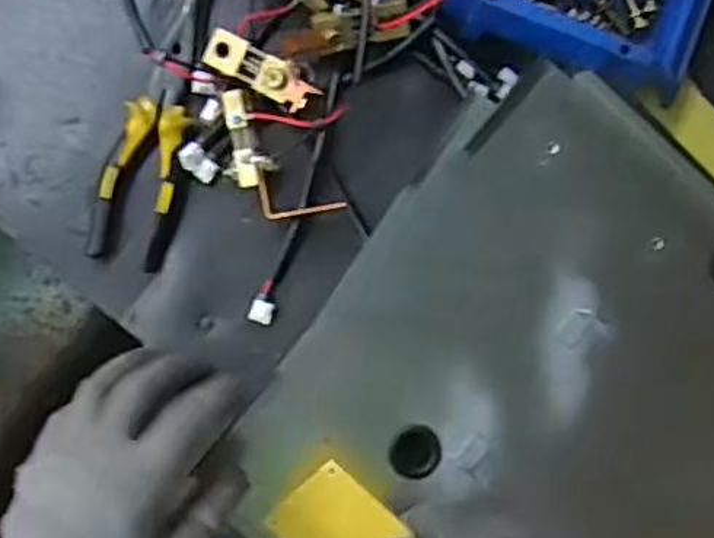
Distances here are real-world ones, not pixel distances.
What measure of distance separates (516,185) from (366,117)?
0.477 ft

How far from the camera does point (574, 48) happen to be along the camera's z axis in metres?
0.557

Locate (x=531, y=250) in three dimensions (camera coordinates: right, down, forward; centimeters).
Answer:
(10.0, -1.1, 48.9)

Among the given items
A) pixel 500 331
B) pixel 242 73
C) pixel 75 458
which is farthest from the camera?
pixel 242 73

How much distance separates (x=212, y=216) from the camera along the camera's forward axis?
57.5 centimetres

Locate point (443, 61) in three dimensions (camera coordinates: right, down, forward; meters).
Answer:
(0.060, -0.142, 0.582)

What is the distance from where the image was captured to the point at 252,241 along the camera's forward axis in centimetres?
57.4

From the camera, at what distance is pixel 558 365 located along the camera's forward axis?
1.592 ft

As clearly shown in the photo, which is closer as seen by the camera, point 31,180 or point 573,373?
point 573,373

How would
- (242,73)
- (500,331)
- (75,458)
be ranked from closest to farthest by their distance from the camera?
(75,458), (500,331), (242,73)

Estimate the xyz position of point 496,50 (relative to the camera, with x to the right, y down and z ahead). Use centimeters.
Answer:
(9.7, -15.2, 58.8)

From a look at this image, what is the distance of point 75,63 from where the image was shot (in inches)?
22.41

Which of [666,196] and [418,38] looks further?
[418,38]

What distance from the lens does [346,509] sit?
0.458m

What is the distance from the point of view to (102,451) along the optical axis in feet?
1.294

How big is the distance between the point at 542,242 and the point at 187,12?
0.279 m

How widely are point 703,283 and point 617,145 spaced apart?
101 millimetres

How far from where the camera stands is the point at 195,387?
1.384 ft

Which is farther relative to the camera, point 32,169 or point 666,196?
point 32,169

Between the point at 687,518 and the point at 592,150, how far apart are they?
25.0 centimetres

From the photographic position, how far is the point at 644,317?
513 mm

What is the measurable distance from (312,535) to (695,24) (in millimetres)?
410

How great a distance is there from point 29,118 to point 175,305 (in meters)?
0.158
